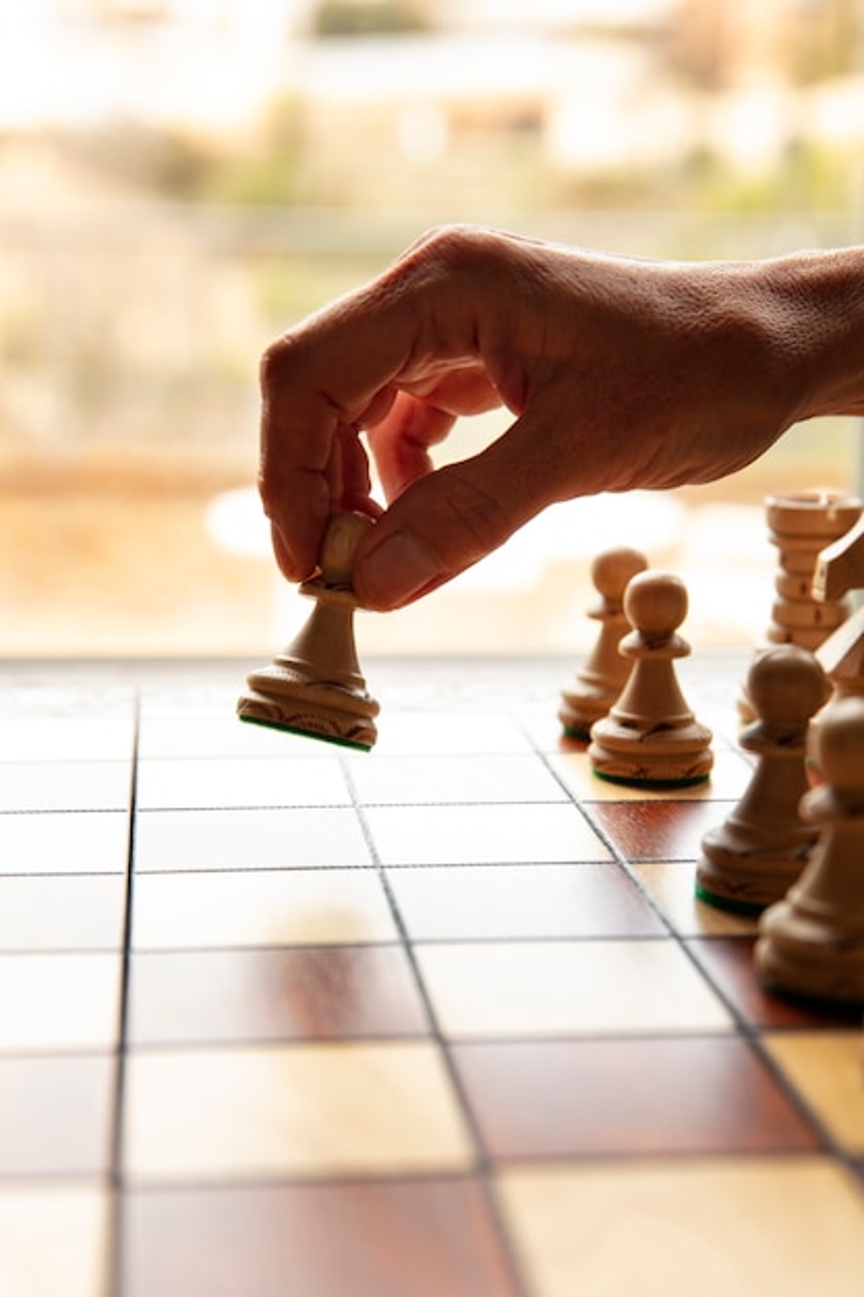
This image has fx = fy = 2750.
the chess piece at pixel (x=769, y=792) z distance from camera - 0.537 metres
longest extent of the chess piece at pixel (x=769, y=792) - 0.052 metres
